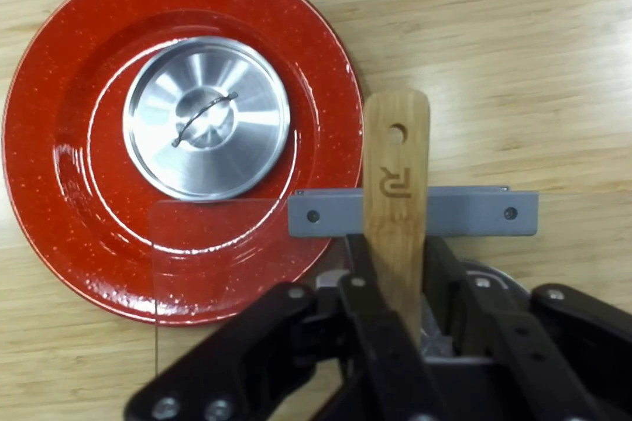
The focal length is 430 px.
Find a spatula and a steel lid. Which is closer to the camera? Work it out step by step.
Spatula: at (396, 182), depth ≈ 15.9 cm
Steel lid: at (206, 154), depth ≈ 30.5 cm
Depths: 15.9 < 30.5
Answer: spatula
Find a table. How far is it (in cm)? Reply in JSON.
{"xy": [560, 134], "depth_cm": 29.3}
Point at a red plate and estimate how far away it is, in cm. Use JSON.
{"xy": [40, 116], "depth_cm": 30.5}
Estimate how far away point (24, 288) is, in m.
0.318
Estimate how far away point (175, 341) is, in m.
0.305
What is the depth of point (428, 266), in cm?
15.9
